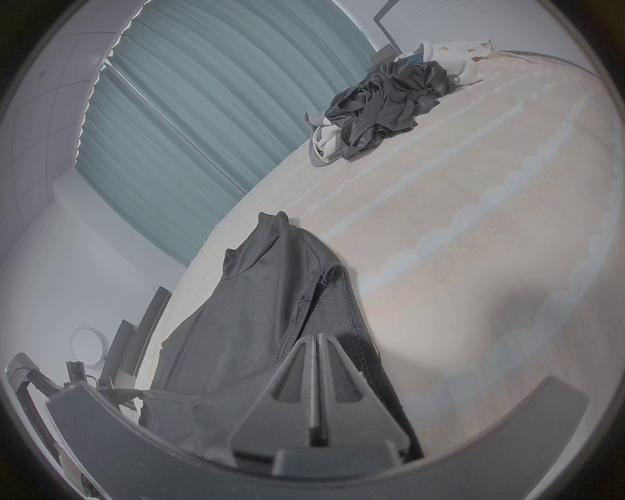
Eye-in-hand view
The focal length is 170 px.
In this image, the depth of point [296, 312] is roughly 13 cm.
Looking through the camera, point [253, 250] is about 28 cm away.
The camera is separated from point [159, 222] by 165 cm.
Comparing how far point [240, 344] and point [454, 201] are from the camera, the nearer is point [454, 201].
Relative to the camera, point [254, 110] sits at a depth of 109 cm.
